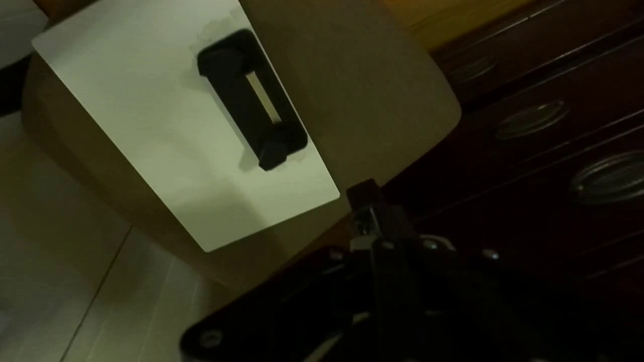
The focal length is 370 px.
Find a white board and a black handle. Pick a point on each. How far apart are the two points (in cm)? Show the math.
White board: pixel (119, 52), depth ≈ 35.7 cm
Black handle: pixel (233, 58), depth ≈ 34.8 cm
Gap in the image plane ≈ 11.3 cm
Depth gap = 35.7 - 34.8 = 0.9 cm
Distance = √(gap in the image plane² + depth gap²) = √(11.3² + 0.9²) = 11.3 cm
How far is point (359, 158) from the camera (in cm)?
44.3
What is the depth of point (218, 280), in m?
0.534
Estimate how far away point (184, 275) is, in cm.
77.8
